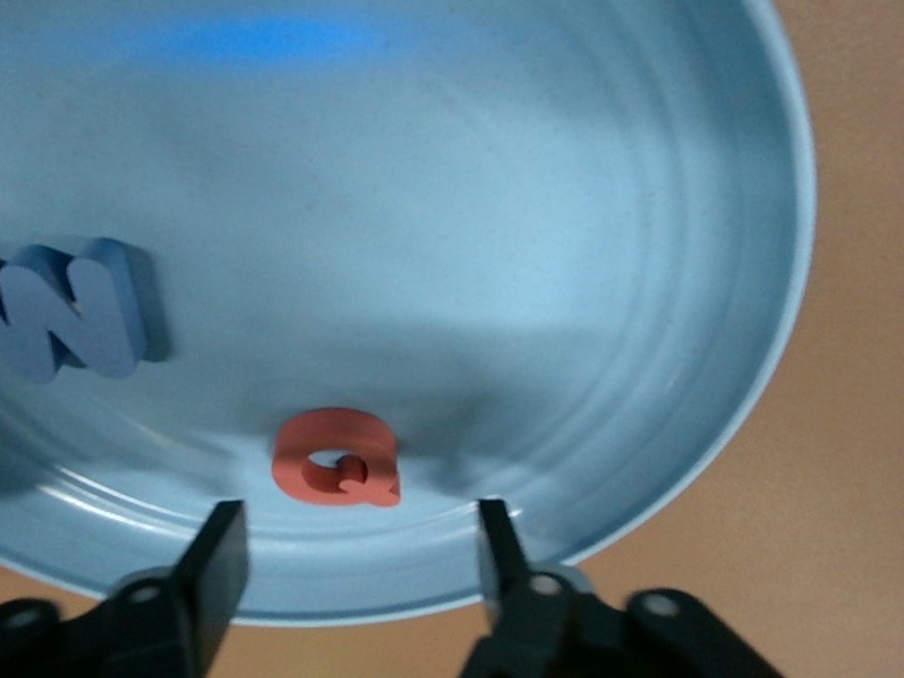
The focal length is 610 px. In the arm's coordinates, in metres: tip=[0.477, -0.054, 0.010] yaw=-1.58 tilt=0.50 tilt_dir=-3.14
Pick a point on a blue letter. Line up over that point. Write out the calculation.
Blue letter: pixel (38, 307)
Spot straight below the gripper: (361, 510)
Offset right in the picture ≈ -0.063 m
Offset up in the picture ≈ 0.071 m
Picture right, in the arm's axes = (cos(yaw), sin(yaw)) = (cos(-1.58), sin(-1.58)) = (-0.009, -1.000)
Picture up, in the arm's axes = (-sin(yaw), cos(yaw)) = (1.000, -0.009)
Move = offset right * picture right + offset up * picture up = -0.063 * (-0.009, -1.000) + 0.071 * (1.000, -0.009) = (0.072, 0.062) m
Goal = tip + move = (0.477, -0.054) + (0.072, 0.062) = (0.549, 0.008) m
Length of the move = sqrt(0.072^2 + 0.062^2) = 0.095 m
Lined up already (within 0.02 m)? 0.095 >= 0.02, so no
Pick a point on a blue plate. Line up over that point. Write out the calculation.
Blue plate: pixel (463, 180)
Spot straight below the gripper: (361, 510)
Offset right in the picture ≈ 0.024 m
Offset up in the picture ≈ 0.094 m
Picture right, in the arm's axes = (cos(yaw), sin(yaw)) = (cos(-1.58), sin(-1.58)) = (-0.009, -1.000)
Picture up, in the arm's axes = (-sin(yaw), cos(yaw)) = (1.000, -0.009)
Move = offset right * picture right + offset up * picture up = 0.024 * (-0.009, -1.000) + 0.094 * (1.000, -0.009) = (0.094, -0.025) m
Goal = tip + move = (0.477, -0.054) + (0.094, -0.025) = (0.571, -0.079) m
Length of the move = sqrt(0.094^2 + (-0.025)^2) = 0.097 m
Lined up already (within 0.02 m)? 0.097 >= 0.02, so no
